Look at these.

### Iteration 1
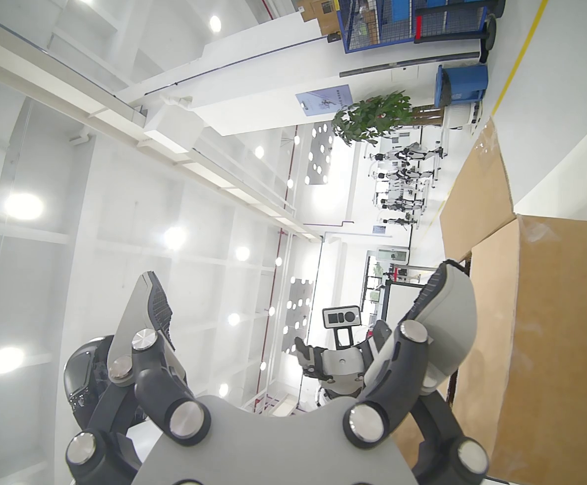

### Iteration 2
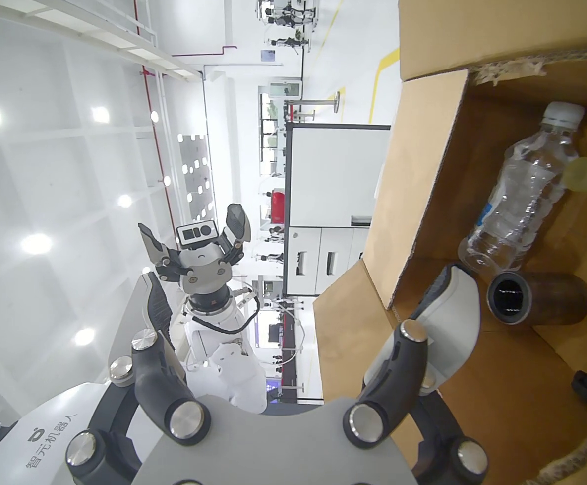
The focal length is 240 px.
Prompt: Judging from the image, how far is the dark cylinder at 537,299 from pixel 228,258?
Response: ~0.33 meters

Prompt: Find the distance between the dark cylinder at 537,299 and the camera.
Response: 0.22 meters or so.

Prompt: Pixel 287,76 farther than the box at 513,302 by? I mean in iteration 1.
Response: Depth difference is 3.54 meters.

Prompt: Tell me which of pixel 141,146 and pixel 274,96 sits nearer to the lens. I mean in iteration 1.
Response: pixel 274,96

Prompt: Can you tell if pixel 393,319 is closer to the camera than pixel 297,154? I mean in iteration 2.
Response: Yes

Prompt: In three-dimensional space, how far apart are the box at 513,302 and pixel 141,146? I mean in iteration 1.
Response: They're about 6.19 meters apart.

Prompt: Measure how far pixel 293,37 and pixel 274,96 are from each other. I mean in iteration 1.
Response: Best guess: 0.97 meters.

